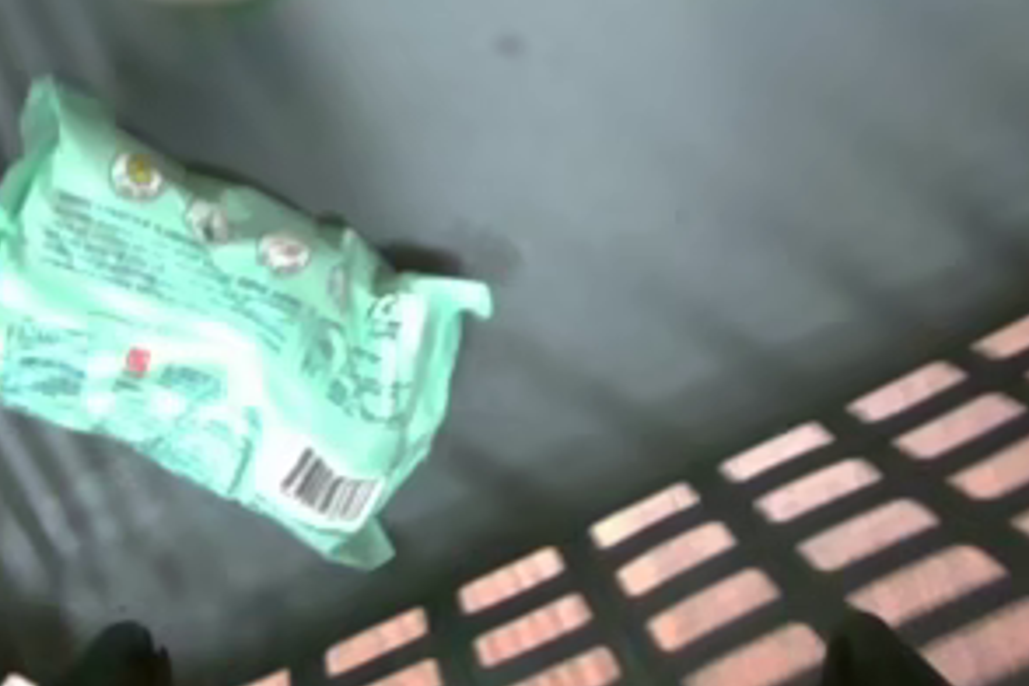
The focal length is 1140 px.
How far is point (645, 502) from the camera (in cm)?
28.6
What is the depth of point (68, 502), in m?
0.291
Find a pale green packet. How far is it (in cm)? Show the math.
Pixel: (190, 320)
Edge pixels: (144, 449), (252, 190)
Span in the image = sqrt((252 - 144)**2 + (449 - 190)**2) = 281 px
Real span ~ 6.6 cm
Distance from the camera = focal length * real span / span in the image = 1140 * 6.6 / 281 = 26.8 cm
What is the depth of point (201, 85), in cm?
28.1
